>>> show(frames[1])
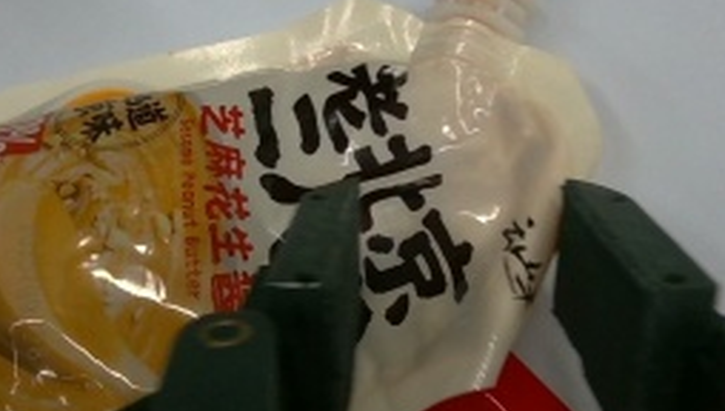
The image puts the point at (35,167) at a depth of 0.117 m.
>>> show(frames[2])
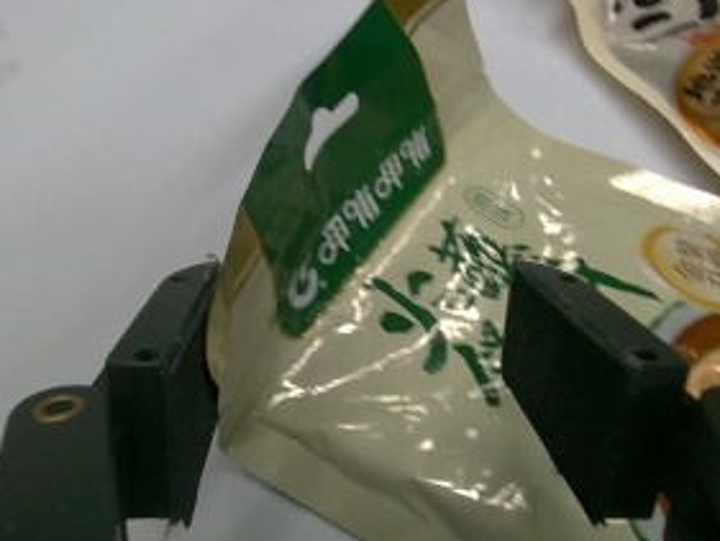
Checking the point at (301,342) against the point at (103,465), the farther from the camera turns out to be the point at (301,342).
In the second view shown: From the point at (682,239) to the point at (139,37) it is 0.180 m.
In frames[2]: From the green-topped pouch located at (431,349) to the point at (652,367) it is 0.072 m.
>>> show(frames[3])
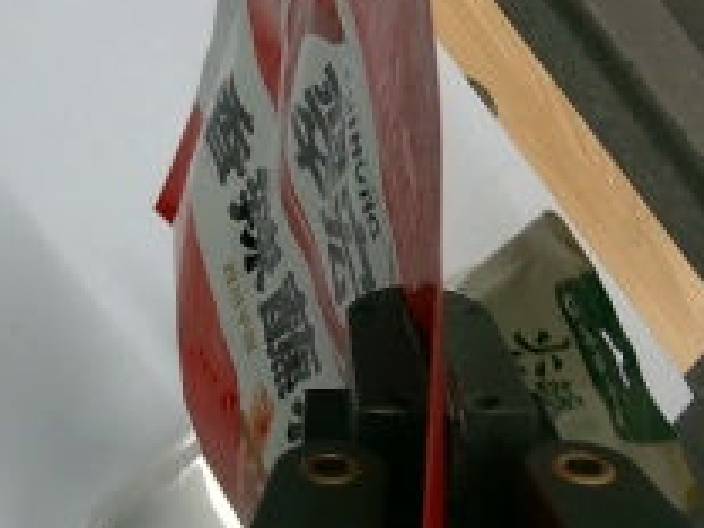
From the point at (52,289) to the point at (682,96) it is 1.450 m.
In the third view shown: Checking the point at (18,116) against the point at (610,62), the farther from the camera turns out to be the point at (610,62).
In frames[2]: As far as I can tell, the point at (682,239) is 0.159 m from the camera.
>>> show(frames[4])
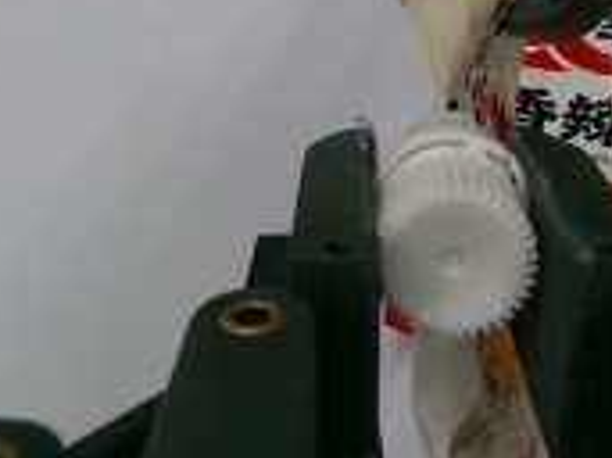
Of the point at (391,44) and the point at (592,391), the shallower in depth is the point at (592,391).
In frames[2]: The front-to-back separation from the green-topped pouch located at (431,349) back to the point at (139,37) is 0.044 m.
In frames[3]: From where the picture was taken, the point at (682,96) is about 1.510 m away.
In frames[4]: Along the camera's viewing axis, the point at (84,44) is 0.380 m out.
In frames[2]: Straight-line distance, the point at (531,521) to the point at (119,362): 0.097 m.
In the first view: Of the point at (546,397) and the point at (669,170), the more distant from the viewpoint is the point at (669,170).
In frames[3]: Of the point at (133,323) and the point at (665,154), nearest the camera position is the point at (133,323).
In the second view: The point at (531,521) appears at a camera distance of 0.123 m.
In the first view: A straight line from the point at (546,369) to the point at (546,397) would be 0.010 m long.
